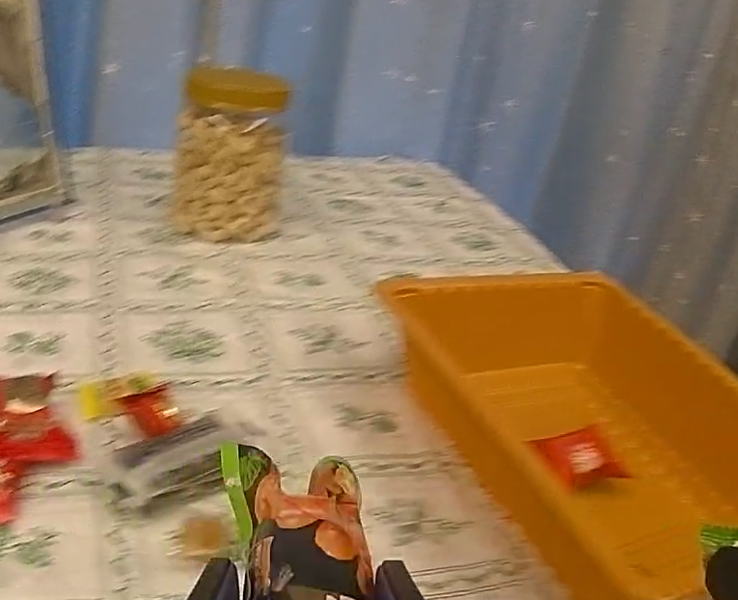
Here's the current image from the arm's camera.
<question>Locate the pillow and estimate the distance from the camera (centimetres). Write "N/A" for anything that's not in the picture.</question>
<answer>N/A</answer>
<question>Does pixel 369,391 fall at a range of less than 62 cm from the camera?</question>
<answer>Yes.</answer>
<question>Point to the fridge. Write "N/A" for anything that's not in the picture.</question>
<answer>N/A</answer>
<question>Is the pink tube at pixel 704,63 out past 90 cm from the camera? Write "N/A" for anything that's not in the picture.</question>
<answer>N/A</answer>
